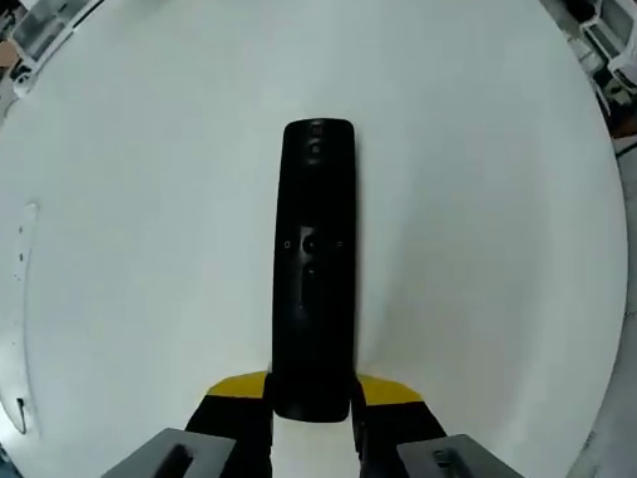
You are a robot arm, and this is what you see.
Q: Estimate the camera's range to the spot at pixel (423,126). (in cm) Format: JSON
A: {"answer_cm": 13.9}
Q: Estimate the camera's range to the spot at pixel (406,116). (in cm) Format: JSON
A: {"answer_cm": 14.1}
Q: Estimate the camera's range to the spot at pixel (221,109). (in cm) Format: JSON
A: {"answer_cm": 14.8}
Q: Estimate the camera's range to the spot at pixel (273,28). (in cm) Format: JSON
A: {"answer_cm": 16.1}
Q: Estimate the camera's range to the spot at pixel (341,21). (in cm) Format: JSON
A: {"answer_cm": 15.9}
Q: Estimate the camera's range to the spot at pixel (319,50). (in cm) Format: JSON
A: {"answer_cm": 15.3}
